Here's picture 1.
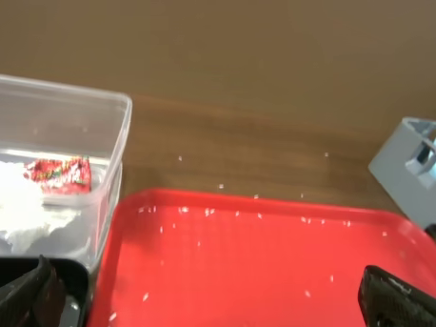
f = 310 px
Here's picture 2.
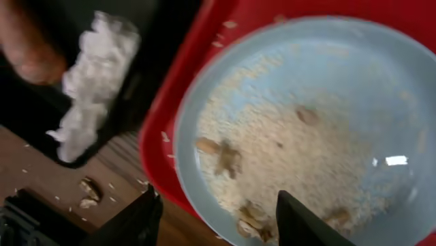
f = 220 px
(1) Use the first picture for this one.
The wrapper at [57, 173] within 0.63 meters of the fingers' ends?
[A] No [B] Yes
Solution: B
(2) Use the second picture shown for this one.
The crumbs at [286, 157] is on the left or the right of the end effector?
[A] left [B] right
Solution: B
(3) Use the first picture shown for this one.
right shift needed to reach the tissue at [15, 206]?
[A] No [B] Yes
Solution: A
